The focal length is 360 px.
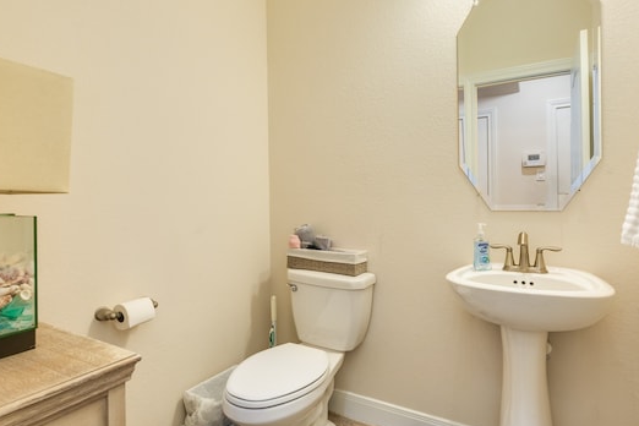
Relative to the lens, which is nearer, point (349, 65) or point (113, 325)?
point (113, 325)

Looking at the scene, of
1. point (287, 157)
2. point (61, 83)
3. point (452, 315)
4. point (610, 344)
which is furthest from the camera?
point (287, 157)

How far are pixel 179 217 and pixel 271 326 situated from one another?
0.85 m

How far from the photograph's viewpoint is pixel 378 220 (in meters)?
1.76

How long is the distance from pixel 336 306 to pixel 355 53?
4.09ft

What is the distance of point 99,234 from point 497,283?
1481mm

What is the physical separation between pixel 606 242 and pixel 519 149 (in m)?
0.46

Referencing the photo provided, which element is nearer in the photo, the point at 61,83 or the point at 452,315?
the point at 61,83

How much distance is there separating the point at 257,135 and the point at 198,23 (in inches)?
23.6

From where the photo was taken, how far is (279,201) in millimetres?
2074

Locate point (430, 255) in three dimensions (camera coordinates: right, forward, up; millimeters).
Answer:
(503, 1627, -189)

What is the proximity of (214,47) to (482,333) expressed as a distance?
5.87ft

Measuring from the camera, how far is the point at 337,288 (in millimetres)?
1700

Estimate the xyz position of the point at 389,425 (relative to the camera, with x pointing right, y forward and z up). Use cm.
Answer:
(34, 175, -101)

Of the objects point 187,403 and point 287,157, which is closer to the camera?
point 187,403

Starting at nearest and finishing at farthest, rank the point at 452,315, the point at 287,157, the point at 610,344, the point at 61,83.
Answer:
the point at 61,83
the point at 610,344
the point at 452,315
the point at 287,157

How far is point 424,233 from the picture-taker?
5.37 ft

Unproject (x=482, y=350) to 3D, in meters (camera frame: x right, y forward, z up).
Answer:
(0.69, 1.52, -0.58)

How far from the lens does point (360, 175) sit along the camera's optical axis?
180cm

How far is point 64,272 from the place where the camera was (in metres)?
1.26

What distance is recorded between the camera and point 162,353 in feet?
5.07

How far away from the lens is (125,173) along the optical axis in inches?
55.7

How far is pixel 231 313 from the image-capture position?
1880 millimetres
